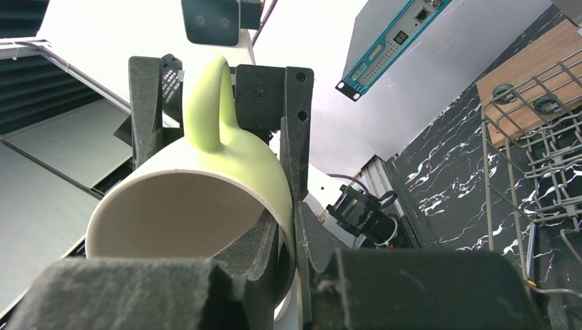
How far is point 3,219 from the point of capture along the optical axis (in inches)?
93.20

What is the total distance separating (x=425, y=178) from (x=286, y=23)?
49.4cm

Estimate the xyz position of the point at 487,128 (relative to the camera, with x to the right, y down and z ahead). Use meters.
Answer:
(0.371, -0.075, 0.557)

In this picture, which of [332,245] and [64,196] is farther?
[64,196]

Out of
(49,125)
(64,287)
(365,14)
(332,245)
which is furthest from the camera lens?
(49,125)

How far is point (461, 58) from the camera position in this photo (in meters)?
0.737

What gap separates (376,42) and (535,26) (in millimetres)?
468

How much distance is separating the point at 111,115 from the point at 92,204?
1289mm

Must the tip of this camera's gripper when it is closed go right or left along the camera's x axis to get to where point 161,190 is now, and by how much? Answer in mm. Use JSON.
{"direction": "left", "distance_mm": 56}

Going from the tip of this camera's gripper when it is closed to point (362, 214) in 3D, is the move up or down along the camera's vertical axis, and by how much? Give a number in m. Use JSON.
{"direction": "down", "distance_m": 0.069}

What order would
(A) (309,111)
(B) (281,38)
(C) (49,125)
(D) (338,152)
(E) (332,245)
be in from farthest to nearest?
(C) (49,125)
(D) (338,152)
(B) (281,38)
(A) (309,111)
(E) (332,245)

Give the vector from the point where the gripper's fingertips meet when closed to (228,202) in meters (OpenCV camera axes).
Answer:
(-0.029, 0.003, 0.027)

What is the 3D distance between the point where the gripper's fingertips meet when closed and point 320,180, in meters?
0.435

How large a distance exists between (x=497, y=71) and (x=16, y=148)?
3667 mm

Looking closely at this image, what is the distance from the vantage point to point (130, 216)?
0.129 m

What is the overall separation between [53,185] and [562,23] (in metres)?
3.498

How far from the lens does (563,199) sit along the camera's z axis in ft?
1.227

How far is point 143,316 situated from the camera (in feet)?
0.095

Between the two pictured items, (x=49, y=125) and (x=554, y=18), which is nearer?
(x=554, y=18)

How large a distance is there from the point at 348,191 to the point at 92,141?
11.541 ft

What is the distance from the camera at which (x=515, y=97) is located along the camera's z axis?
0.435 m

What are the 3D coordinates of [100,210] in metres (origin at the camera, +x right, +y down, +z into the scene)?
(-0.070, 0.016, 0.109)

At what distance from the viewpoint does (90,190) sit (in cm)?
287.5

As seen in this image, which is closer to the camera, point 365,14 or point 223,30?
point 223,30

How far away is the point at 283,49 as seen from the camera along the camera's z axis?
2.506 feet

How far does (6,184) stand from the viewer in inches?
99.49

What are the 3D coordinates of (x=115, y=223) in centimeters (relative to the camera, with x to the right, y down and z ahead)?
(-7.2, 2.3, 12.1)
